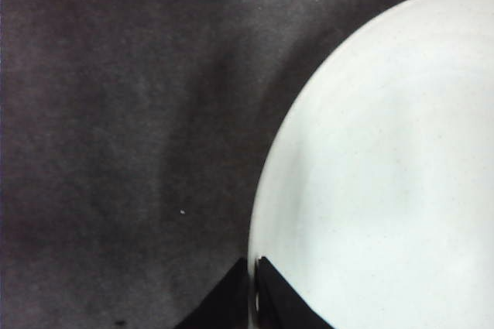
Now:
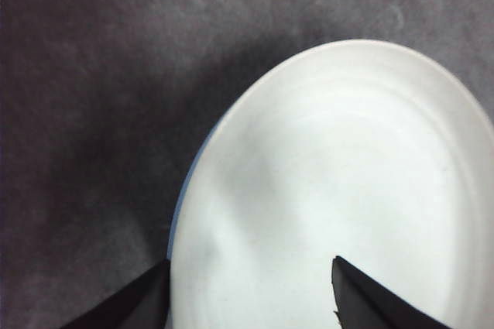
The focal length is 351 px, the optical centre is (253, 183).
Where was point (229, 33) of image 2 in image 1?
out of view
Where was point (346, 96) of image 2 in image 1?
out of view
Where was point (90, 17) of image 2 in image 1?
out of view
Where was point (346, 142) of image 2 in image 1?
out of view
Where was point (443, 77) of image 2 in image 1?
out of view
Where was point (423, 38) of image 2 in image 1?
out of view
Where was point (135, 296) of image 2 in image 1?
on the gripper
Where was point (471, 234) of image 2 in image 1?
out of view
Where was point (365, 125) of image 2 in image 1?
out of view
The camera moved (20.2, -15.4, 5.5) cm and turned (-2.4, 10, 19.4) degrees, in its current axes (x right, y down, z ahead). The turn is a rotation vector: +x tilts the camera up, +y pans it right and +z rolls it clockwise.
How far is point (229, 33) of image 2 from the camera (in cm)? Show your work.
Same point in image 1: out of view, so can't triangulate
Estimated depth ~ 17.4 cm
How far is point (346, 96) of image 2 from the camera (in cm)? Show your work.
Same point in image 1: out of view, so can't triangulate
Estimated depth ~ 16.5 cm
